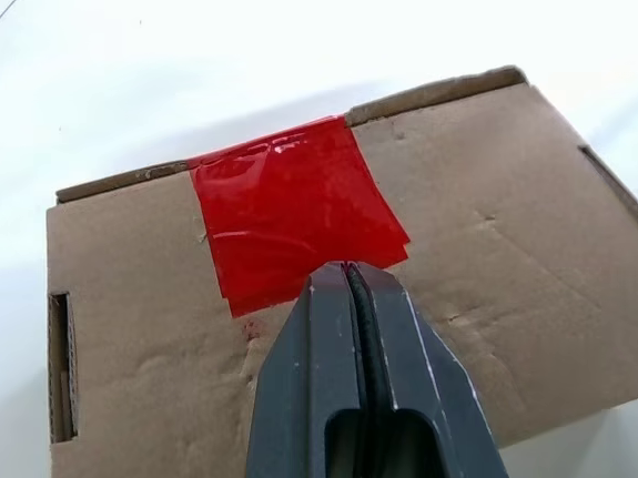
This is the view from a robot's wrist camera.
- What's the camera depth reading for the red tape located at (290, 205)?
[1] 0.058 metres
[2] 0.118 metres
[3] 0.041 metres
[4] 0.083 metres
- 2
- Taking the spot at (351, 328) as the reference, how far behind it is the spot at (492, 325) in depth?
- 0.030 metres
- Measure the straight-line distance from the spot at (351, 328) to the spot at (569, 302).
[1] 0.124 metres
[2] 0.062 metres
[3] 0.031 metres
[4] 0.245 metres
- 2
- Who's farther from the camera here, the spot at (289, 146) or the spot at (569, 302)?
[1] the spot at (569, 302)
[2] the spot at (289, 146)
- 2
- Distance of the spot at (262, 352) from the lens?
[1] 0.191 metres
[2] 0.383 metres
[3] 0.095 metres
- 3
